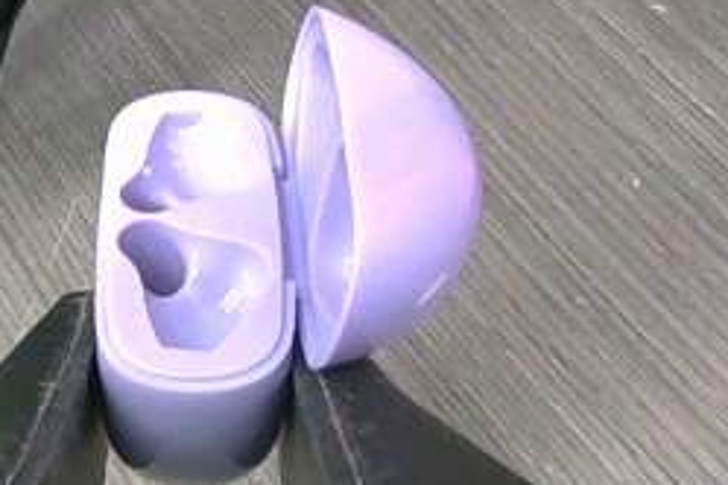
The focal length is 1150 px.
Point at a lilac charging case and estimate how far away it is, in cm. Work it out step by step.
Pixel: (255, 246)
Edge pixels: (100, 366), (430, 78)
Size in the image = √((430 − 100)² + (366 − 78)²) = 438 px
True size ≈ 4.4 cm
Depth = focal length × true size ÷ size in the image = 1150 × 4.4 ÷ 438 = 11.6 cm
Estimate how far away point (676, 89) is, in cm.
29.4
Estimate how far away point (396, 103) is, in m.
0.115
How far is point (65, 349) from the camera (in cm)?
12.3
